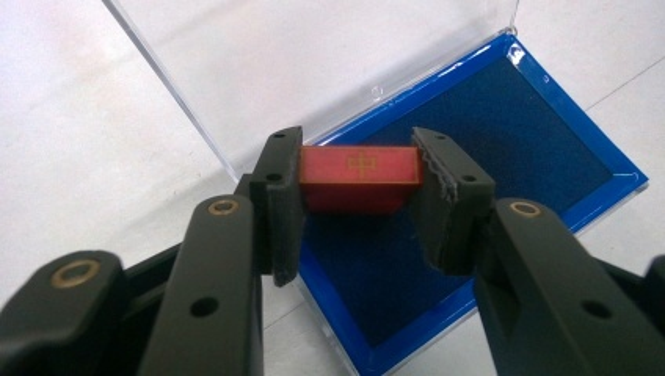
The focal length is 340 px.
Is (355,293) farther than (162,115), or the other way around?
(162,115)

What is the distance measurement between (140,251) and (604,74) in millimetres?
227

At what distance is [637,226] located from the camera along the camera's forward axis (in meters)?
0.142

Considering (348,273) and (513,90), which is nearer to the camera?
(348,273)

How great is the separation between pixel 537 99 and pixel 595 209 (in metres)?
0.050

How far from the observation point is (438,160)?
9.1 cm

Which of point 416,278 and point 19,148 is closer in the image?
point 416,278

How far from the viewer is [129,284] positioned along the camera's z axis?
0.069m

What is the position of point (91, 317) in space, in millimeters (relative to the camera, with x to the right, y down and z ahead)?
(-36, 20, 51)

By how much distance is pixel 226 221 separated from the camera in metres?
0.072

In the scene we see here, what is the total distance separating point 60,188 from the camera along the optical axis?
0.147 m

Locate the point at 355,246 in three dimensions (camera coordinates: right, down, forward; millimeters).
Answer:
(8, 22, 126)

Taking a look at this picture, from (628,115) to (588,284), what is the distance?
0.480 ft

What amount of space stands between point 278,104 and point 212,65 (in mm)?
39

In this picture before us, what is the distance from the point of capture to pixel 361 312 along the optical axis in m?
0.119

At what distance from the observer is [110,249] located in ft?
0.456

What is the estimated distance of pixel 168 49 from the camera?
166 mm

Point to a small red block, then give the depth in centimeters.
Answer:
[358,179], 10.1 centimeters
